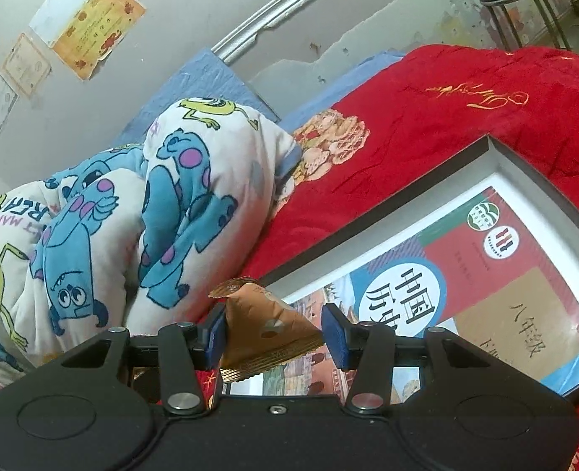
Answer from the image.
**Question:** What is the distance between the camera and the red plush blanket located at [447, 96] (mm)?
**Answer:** Approx. 382mm

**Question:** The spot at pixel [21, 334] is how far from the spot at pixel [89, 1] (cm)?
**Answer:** Approx. 122.8cm

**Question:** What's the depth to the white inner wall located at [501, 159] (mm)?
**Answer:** Approx. 226mm

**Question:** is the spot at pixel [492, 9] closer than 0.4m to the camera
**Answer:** No

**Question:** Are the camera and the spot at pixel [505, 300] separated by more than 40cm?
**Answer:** No

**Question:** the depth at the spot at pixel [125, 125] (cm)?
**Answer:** Approx. 106.8cm

